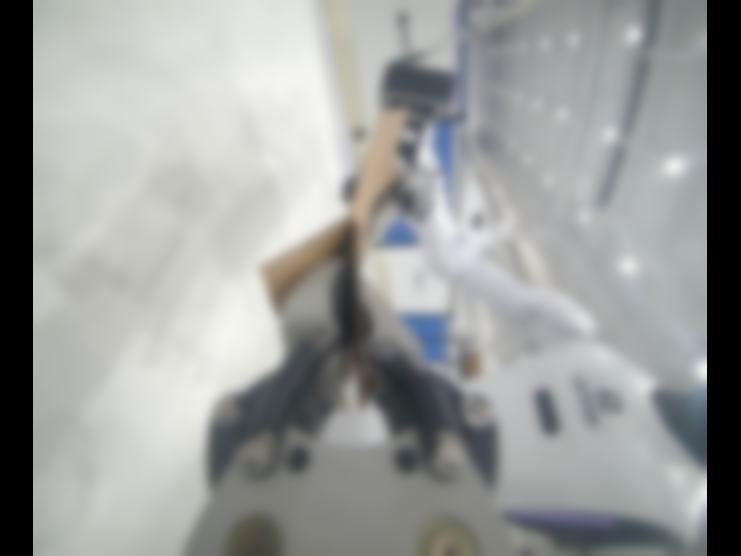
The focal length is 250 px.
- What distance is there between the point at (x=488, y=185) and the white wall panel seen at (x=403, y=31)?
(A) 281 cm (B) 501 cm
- B
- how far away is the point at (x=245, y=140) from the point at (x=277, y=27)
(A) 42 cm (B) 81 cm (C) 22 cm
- C
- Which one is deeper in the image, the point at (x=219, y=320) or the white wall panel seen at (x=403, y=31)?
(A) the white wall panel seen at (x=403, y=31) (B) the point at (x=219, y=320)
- A
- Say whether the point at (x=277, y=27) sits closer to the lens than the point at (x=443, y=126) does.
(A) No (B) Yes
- B
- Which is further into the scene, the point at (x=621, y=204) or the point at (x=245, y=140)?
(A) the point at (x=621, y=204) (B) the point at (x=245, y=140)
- A
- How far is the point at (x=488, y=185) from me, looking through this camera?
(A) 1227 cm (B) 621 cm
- B
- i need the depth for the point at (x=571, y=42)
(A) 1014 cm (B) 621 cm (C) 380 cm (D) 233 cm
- C
